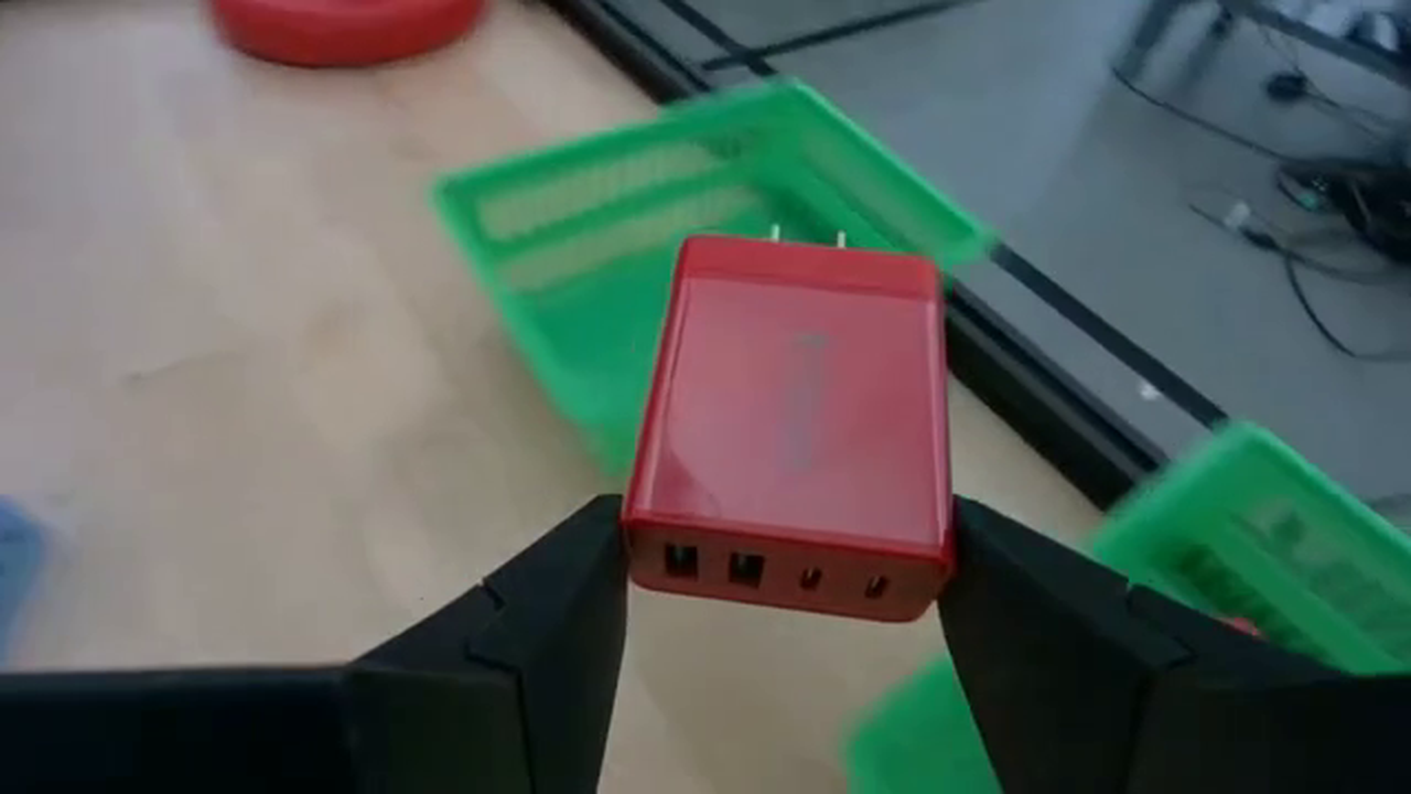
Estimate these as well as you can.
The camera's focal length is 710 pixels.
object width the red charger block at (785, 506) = 0.046 m
